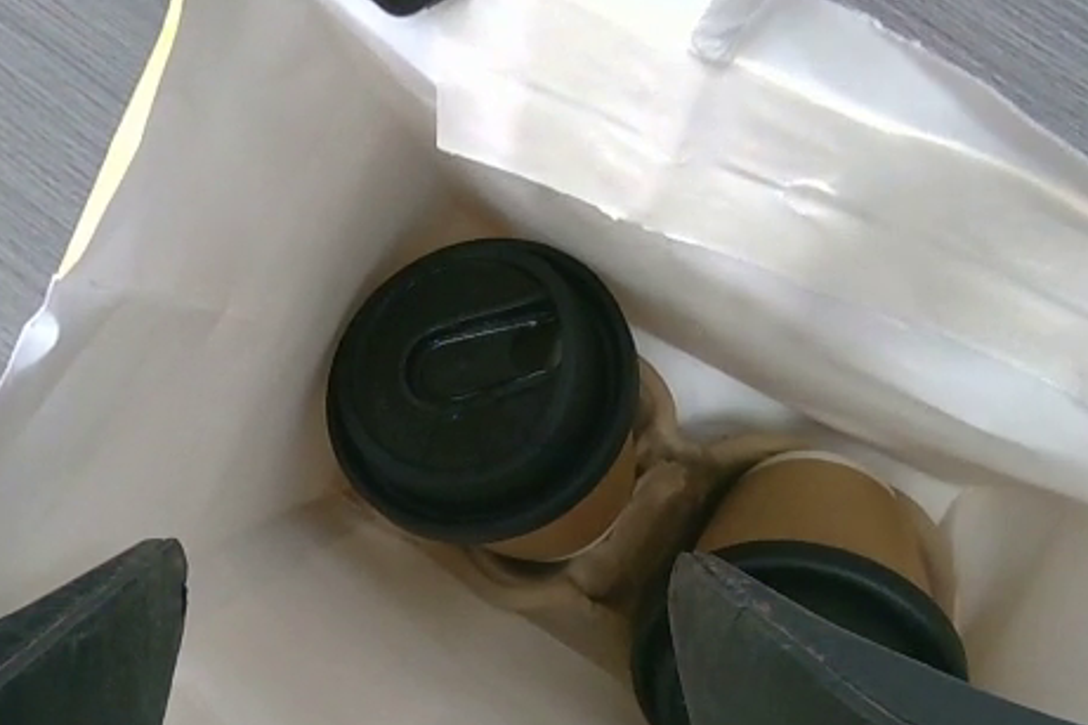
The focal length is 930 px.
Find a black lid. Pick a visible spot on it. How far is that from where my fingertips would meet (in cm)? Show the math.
Where the fingertips would meet: pixel (422, 573), depth ≈ 14.9 cm
Black lid: pixel (487, 379), depth ≈ 24.2 cm
Ahead = object depth − fingertip depth = 24.2 − 14.9 = 9.3 cm
Right of the fingertips ≈ 1.5 cm
Down from the fingertips ≈ -4.0 cm
Total distance = √(ahead² + right² + down²) = √(9.3² + 1.5² + (-4.0)²) = 10.2 cm
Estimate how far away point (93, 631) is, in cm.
11.1
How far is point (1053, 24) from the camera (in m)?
0.341
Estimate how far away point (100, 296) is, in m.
0.141
